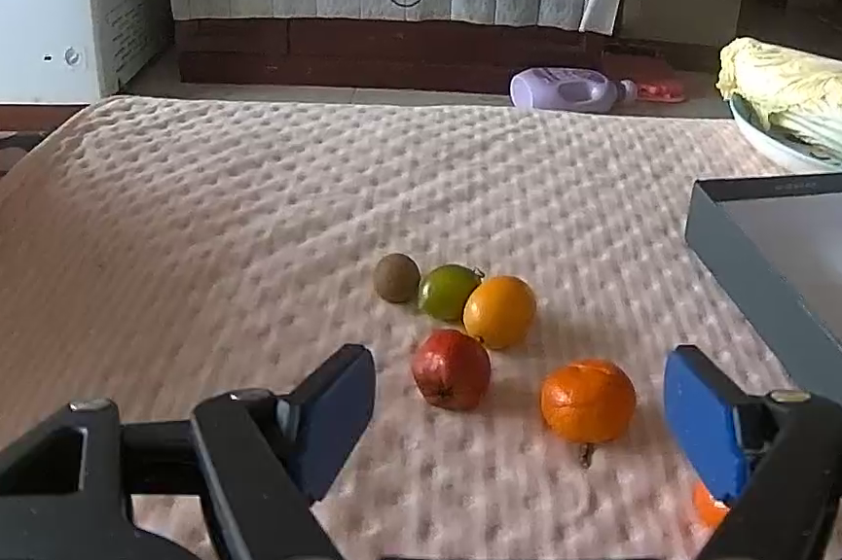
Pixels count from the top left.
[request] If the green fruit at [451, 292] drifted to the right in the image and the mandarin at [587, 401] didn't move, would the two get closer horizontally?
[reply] yes
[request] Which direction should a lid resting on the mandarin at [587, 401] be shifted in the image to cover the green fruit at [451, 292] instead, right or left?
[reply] left
